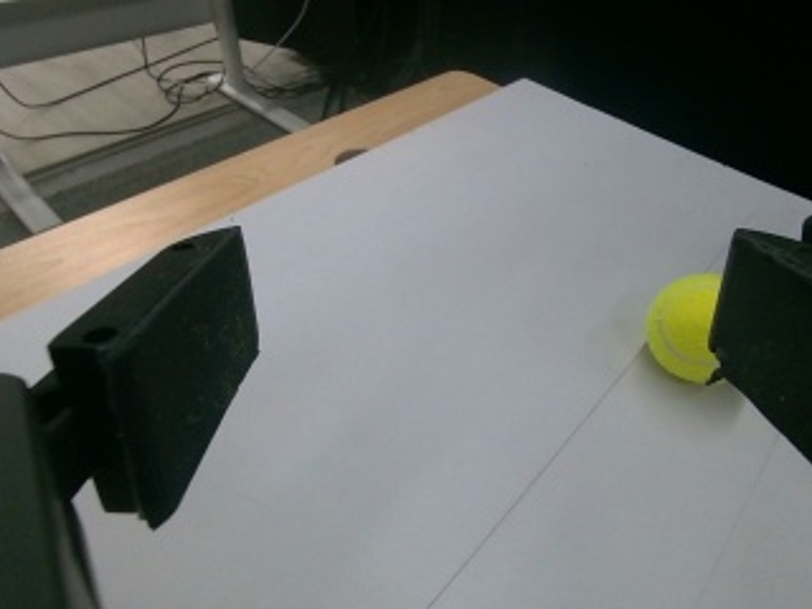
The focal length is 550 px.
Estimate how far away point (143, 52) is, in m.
2.217
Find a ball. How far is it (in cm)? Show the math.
Pixel: (681, 328)
Edges: (681, 378), (684, 277)
Size in the image = sqrt((684 - 681)^2 + (378 - 277)^2) = 101 px
True size ≈ 6.1 cm
Depth = focal length * true size / size in the image = 550 * 6.1 / 101 = 33.2 cm
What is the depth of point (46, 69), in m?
2.024
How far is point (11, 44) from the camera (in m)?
1.417
